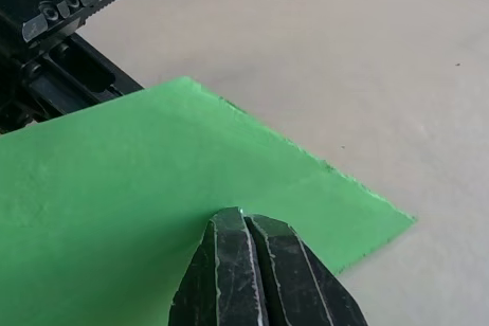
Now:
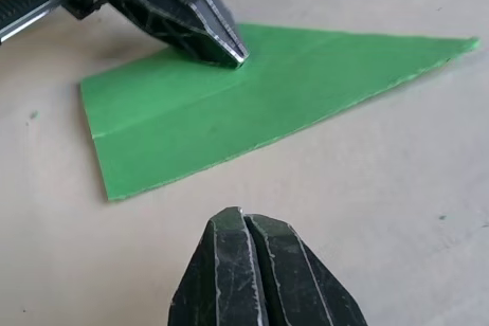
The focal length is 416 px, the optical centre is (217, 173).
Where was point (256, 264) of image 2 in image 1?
on the gripper
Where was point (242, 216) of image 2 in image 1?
on the gripper
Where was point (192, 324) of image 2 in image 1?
on the gripper
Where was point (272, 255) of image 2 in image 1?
on the gripper
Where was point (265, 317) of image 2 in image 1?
on the gripper
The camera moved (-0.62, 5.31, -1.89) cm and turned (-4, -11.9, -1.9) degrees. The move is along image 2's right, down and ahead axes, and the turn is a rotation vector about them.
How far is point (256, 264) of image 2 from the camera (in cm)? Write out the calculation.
Match in image 1: it moves with the camera, so can't triangulate
Estimated depth ≈ 7.1 cm
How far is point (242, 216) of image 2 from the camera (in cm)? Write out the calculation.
Match in image 1: it moves with the camera, so can't triangulate
Estimated depth ≈ 8.6 cm
